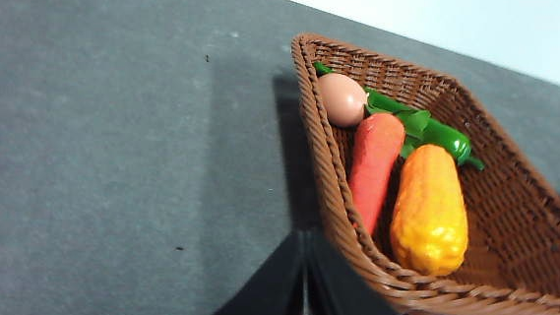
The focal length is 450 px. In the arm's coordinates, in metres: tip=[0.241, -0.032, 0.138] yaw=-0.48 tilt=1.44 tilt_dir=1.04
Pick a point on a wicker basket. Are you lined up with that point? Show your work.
Wicker basket: pixel (535, 275)
Going straight down, the gripper lands: below the image
Offset right in the image ~ 0.199 m
Offset up in the image ~ 0.134 m
Image right, in the arm's axes = (cos(yaw), sin(yaw)) = (cos(-0.48), sin(-0.48)) = (0.887, -0.462)
Image up, in the arm's axes = (-sin(yaw), cos(yaw)) = (0.462, 0.887)
Move = offset right * image right + offset up * image up = 0.199 * (0.887, -0.462) + 0.134 * (0.462, 0.887) = (0.238, 0.027) m
Target = tip + move = (0.241, -0.032) + (0.238, 0.027) = (0.479, -0.005) m
Length of the move = sqrt(0.238**2 + 0.027**2) = 0.240 m
Lined up (within 0.02 m)? 0.240 >= 0.02, so no
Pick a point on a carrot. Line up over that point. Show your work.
Carrot: pixel (380, 135)
Going straight down, the gripper lands: below the image
Offset right in the image ~ 0.082 m
Offset up in the image ~ 0.212 m
Image right, in the arm's axes = (cos(yaw), sin(yaw)) = (cos(-0.48), sin(-0.48)) = (0.887, -0.462)
Image up, in the arm's axes = (-sin(yaw), cos(yaw)) = (0.462, 0.887)
Move = offset right * image right + offset up * image up = 0.082 * (0.887, -0.462) + 0.212 * (0.462, 0.887) = (0.171, 0.150) m
Target = tip + move = (0.241, -0.032) + (0.171, 0.150) = (0.412, 0.118) m
Length of the move = sqrt(0.171**2 + 0.150**2) = 0.227 m
Lined up already (within 0.02 m)? 0.227 >= 0.02, so no
